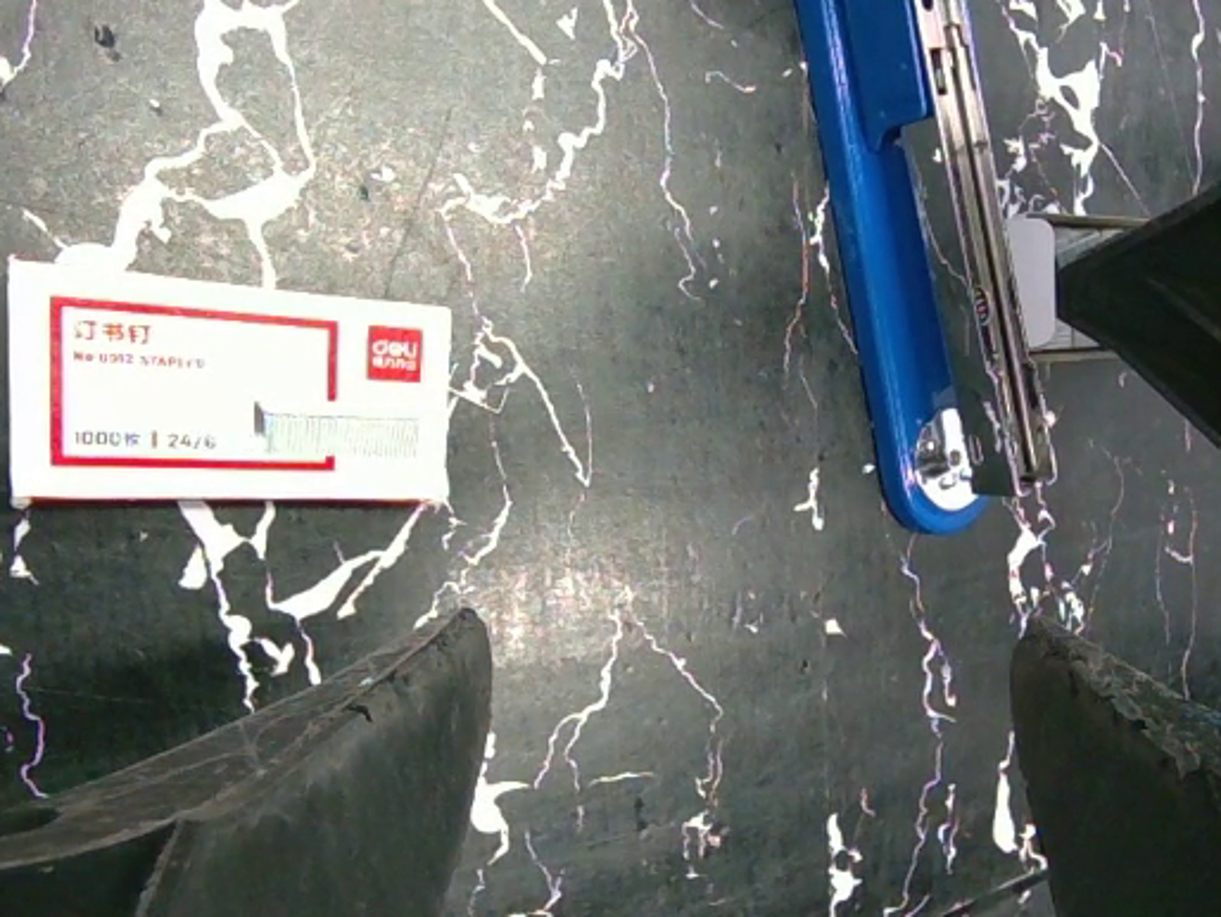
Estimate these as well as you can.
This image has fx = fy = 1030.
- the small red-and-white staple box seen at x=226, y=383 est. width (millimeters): 36
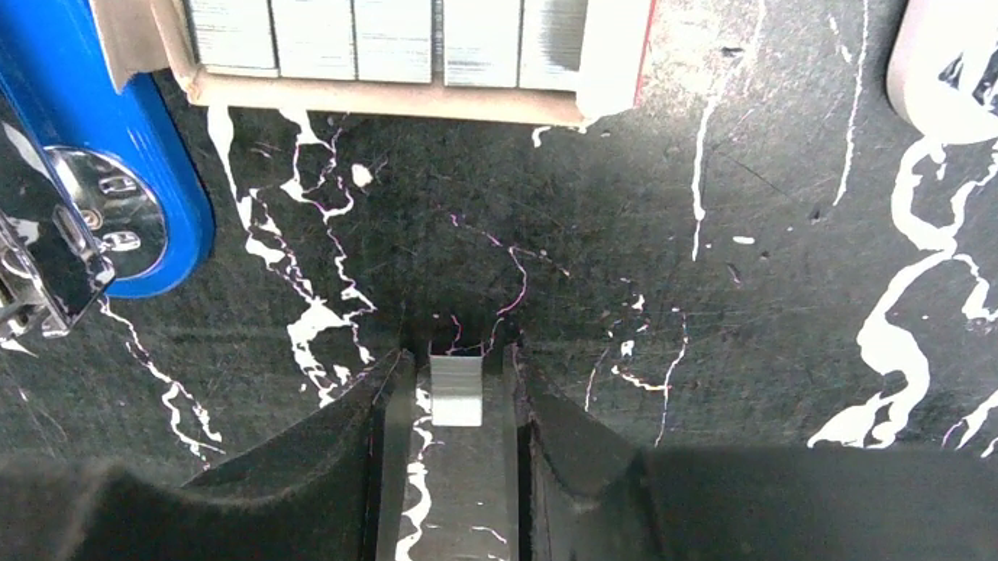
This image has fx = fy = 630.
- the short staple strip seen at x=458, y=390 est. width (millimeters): 13
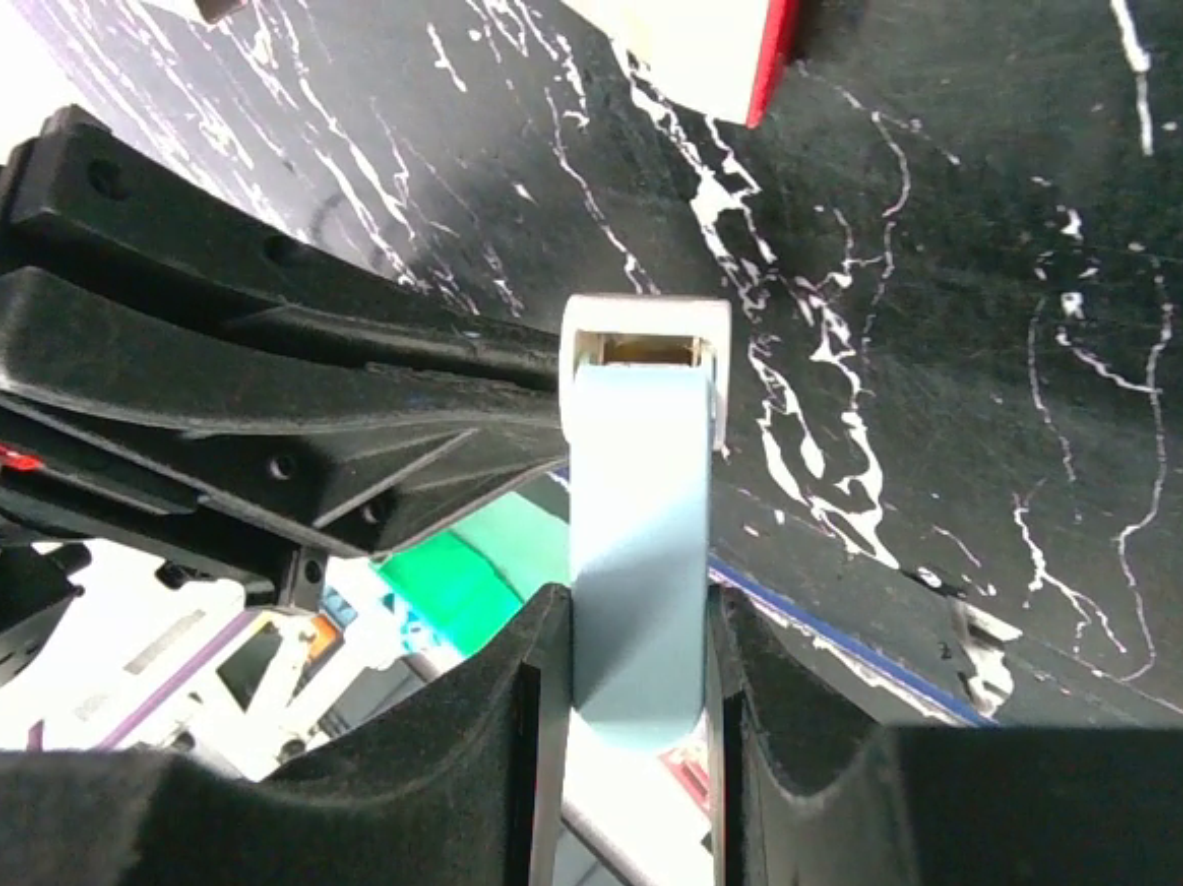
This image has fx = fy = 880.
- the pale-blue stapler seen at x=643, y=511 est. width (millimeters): 20
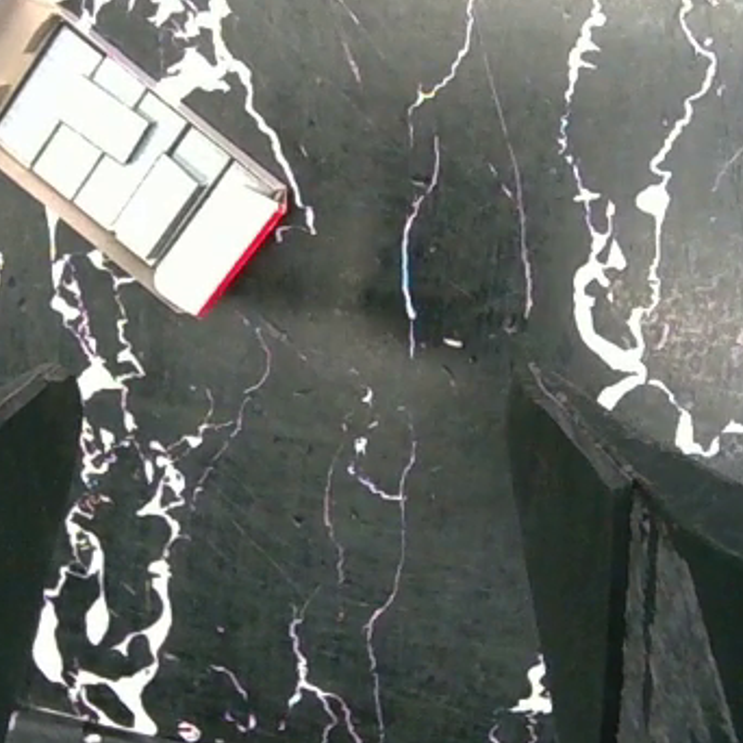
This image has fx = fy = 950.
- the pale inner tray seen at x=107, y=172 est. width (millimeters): 34
